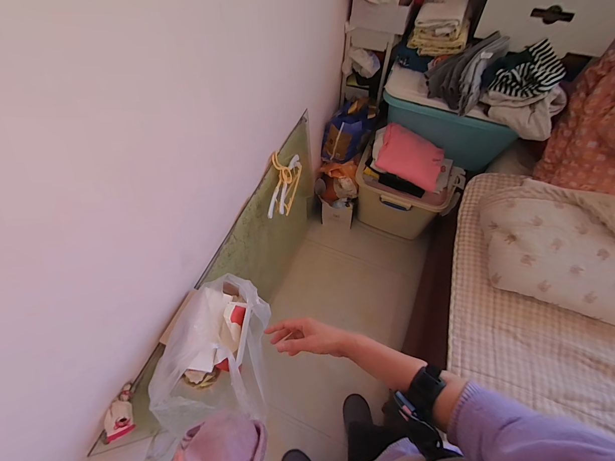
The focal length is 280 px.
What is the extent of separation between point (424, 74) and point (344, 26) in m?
0.37

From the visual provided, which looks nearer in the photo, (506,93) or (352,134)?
(506,93)

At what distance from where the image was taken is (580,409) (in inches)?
30.12

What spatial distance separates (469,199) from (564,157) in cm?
29.6

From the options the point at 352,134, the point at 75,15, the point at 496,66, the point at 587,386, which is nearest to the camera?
the point at 75,15

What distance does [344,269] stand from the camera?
1597mm

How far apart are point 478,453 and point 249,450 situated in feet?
1.09

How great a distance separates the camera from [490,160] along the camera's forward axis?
3.793ft

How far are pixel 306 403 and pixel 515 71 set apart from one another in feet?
4.93

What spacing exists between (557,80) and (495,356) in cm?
84.5

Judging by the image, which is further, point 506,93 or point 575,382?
point 506,93

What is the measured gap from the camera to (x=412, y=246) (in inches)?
59.57

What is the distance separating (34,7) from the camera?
0.47 m

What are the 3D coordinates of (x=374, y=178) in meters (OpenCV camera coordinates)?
(0.296, -0.230, 1.227)

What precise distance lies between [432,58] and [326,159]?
1.999 ft

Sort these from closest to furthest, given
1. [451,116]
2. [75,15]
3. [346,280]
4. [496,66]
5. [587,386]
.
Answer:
[75,15]
[587,386]
[496,66]
[451,116]
[346,280]

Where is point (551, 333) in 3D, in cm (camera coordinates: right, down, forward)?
(74.0, 31.4, 84.7)

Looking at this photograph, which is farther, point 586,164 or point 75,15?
point 586,164

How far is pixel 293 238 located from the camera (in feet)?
5.14

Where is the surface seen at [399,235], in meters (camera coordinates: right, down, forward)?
(0.522, 0.027, 1.593)

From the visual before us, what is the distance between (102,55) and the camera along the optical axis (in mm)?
557

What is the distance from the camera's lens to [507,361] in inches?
32.39

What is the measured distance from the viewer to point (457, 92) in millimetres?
939
